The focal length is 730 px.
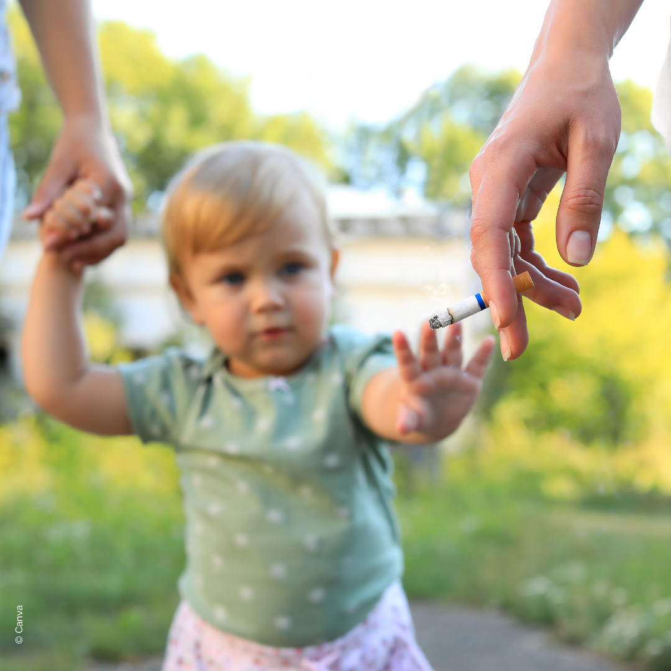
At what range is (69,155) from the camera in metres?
1.33

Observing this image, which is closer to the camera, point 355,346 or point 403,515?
point 355,346

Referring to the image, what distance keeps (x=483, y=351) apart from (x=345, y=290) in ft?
10.2

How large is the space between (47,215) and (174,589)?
1.79 m

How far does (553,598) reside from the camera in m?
2.48

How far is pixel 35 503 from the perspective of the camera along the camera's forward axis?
362 centimetres

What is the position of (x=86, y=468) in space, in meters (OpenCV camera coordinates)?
(-1.49, 0.80, 4.35)

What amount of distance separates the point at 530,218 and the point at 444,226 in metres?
1.55

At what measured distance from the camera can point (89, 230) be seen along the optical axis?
1291 mm

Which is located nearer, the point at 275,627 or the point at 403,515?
the point at 275,627

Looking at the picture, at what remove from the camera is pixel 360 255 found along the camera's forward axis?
5.10 metres

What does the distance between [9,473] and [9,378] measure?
129 cm

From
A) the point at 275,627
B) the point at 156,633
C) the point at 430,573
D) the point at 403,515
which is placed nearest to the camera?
the point at 275,627

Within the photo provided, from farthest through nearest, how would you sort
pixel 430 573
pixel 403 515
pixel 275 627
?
pixel 403 515 → pixel 430 573 → pixel 275 627

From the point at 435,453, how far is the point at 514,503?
67 cm

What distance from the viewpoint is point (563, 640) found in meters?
2.30

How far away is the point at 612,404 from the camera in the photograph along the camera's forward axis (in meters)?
3.66

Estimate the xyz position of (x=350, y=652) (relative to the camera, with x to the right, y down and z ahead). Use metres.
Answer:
(0.02, 0.50, 1.14)

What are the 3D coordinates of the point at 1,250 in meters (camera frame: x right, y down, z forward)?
(-0.58, -0.15, 1.26)

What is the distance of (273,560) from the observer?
1.17 meters

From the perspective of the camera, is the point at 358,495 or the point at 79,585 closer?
the point at 358,495

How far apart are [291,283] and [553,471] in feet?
11.2

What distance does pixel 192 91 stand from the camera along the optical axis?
11109mm
